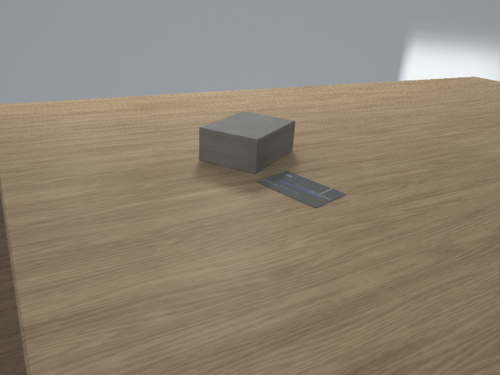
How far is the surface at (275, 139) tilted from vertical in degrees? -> 0
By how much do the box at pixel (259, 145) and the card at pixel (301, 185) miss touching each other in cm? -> 1.5
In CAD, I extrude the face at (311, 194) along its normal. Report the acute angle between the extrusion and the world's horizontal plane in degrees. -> 90
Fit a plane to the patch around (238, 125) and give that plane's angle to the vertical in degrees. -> 90
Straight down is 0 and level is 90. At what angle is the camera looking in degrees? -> 67
